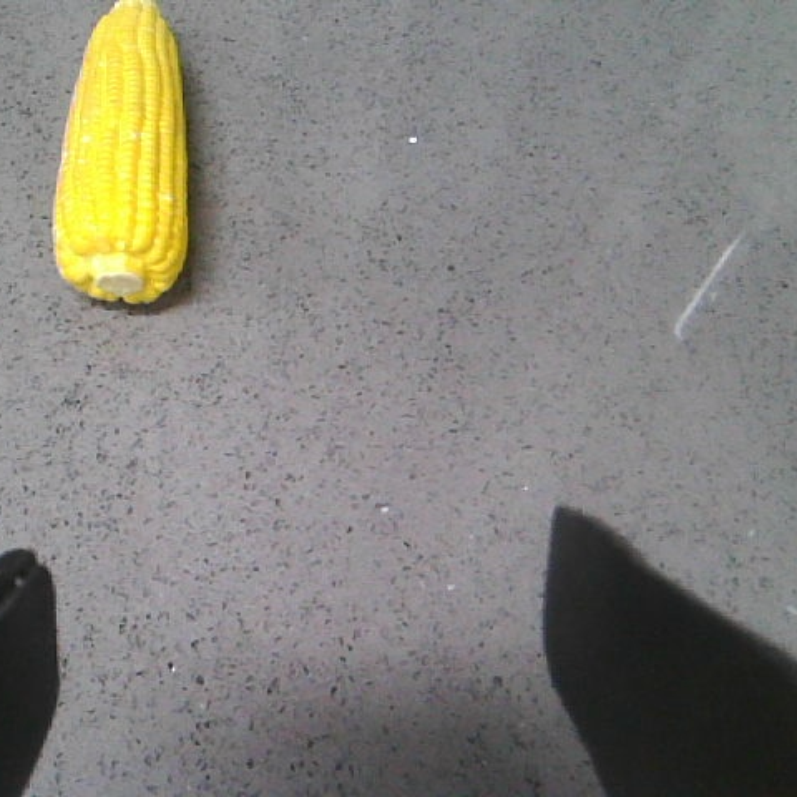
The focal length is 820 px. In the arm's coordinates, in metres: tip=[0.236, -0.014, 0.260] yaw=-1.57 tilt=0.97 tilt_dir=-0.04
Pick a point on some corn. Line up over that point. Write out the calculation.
Corn: pixel (122, 153)
Where the gripper would land: (287, 787)
Error right in the picture: about -0.063 m
Error up in the picture: about 0.213 m
Picture right, in the arm's axes = (cos(yaw), sin(yaw)) = (cos(-1.57), sin(-1.57)) = (0.001, -1.000)
Picture up, in the arm's axes = (-sin(yaw), cos(yaw)) = (1.000, 0.001)
Move = error right * picture right + error up * picture up = -0.063 * (0.001, -1.000) + 0.213 * (1.000, 0.001) = (0.213, 0.063) m
Goal = tip + move = (0.236, -0.014) + (0.213, 0.063) = (0.449, 0.049) m
Distance to move = sqrt(0.213^2 + 0.063^2) = 0.222 m
Already lined up (within 0.02 m)? 0.222 >= 0.02, so no
